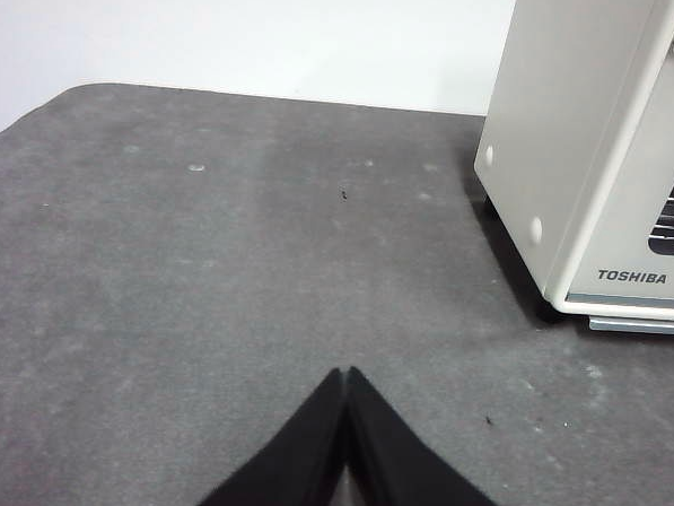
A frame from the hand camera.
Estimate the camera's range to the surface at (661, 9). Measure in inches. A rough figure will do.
9 inches
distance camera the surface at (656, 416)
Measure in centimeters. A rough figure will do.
28 centimeters
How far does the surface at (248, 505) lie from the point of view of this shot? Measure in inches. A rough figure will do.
3 inches
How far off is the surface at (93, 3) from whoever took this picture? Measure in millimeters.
646 millimeters
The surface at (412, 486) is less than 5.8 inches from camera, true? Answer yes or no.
yes
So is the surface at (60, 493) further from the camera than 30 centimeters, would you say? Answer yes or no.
no
